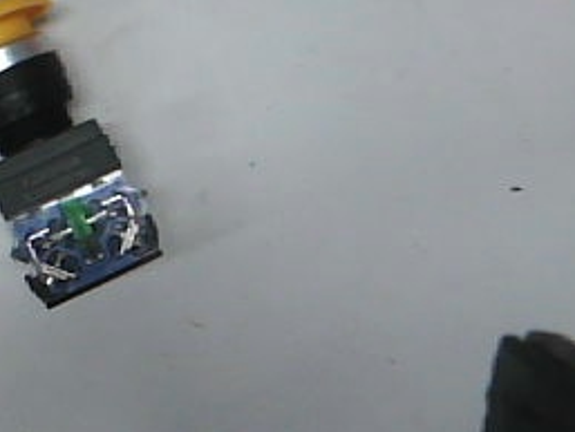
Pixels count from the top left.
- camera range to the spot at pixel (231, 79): 310 millimeters
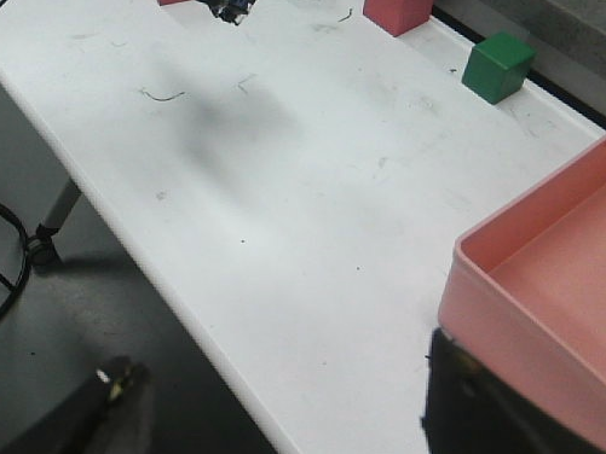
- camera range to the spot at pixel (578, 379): 391 millimeters
